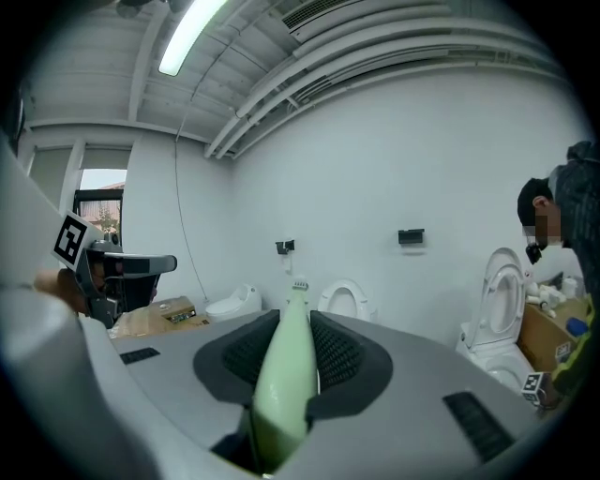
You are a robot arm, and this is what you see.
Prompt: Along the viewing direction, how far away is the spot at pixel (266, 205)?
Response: Looks like 1706 millimetres.

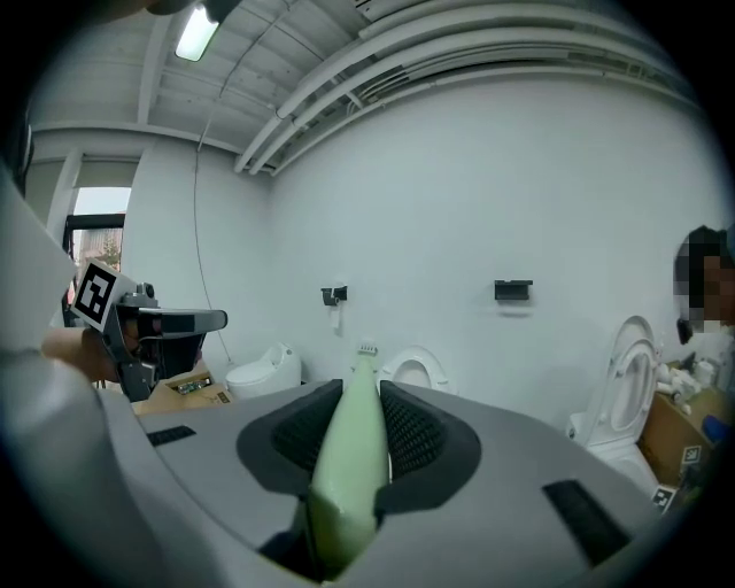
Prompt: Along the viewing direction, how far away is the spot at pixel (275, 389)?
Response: Looks like 1230 millimetres.

